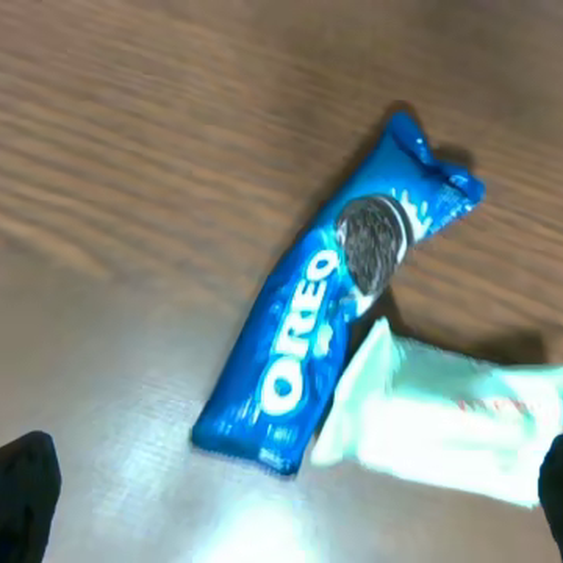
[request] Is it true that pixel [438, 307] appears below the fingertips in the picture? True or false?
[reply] False.
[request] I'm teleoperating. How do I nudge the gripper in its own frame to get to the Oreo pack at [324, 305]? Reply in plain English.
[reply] The hand-frame displacement from the fingertips to the Oreo pack at [324, 305] is 1.3 centimeters to the right, 4.7 centimeters down and 14.7 centimeters forward.
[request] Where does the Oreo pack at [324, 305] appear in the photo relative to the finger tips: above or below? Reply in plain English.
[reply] The Oreo pack at [324, 305] appears above the finger tips in the photo.
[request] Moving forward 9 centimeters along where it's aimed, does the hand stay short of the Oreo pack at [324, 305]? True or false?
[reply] true
